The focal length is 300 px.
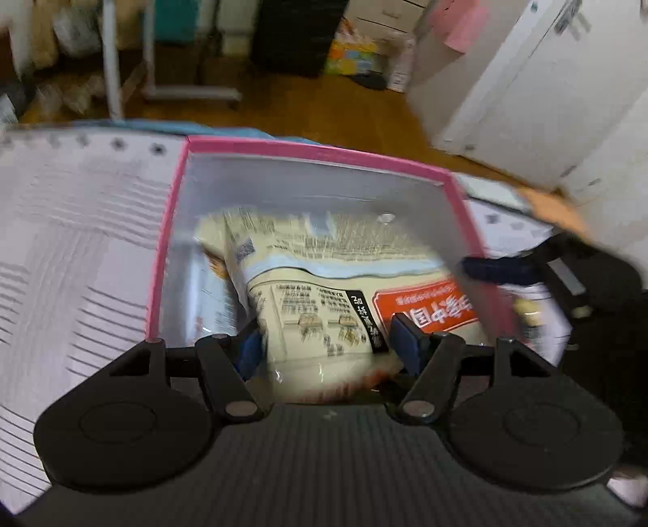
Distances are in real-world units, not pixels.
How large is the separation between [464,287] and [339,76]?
4.831 ft

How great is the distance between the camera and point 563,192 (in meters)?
1.409

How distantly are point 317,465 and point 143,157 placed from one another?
32.4 centimetres

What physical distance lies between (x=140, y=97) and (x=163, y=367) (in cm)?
116.6

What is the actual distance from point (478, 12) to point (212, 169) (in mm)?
1278

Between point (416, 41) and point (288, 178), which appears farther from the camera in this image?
point (416, 41)

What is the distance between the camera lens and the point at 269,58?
1.106 m

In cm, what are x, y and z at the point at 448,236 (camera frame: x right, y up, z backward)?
(8.9, 1.2, -21.4)

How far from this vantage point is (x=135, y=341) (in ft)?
0.596

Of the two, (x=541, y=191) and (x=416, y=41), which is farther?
(x=541, y=191)

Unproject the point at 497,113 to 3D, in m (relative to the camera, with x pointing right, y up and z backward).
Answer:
(0.722, 0.593, -1.054)

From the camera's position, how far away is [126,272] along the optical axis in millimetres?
204

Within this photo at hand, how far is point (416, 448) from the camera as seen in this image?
0.049 meters

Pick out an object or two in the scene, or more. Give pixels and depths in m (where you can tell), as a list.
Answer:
- cream snack bag (344, 299)
- pink box (169, 243): 0.145 m

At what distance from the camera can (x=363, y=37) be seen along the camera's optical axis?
4.047ft

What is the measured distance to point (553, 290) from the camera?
13.2 centimetres

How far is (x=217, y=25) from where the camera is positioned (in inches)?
39.86
